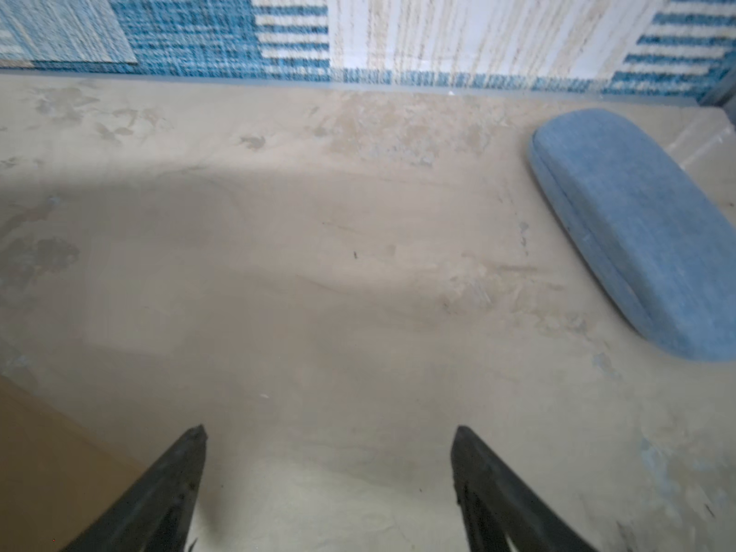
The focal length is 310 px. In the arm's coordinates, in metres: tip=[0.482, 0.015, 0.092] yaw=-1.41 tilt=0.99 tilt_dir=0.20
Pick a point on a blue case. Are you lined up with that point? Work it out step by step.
Blue case: pixel (686, 280)
Spot straight below the gripper: (331, 455)
Error right in the picture ≈ 0.175 m
Error up in the picture ≈ 0.068 m
Picture right, in the arm's axes = (cos(yaw), sin(yaw)) = (cos(-1.41), sin(-1.41)) = (0.160, -0.987)
Picture up, in the arm's axes = (-sin(yaw), cos(yaw)) = (0.987, 0.160)
Move = error right · picture right + error up · picture up = 0.175 · (0.160, -0.987) + 0.068 · (0.987, 0.160) = (0.095, -0.162) m
Goal = tip + move = (0.482, 0.015) + (0.095, -0.162) = (0.577, -0.147) m
Distance to move = √(0.095² + (-0.162)²) = 0.188 m
Lined up (within 0.02 m)? 0.188 ≥ 0.02, so no
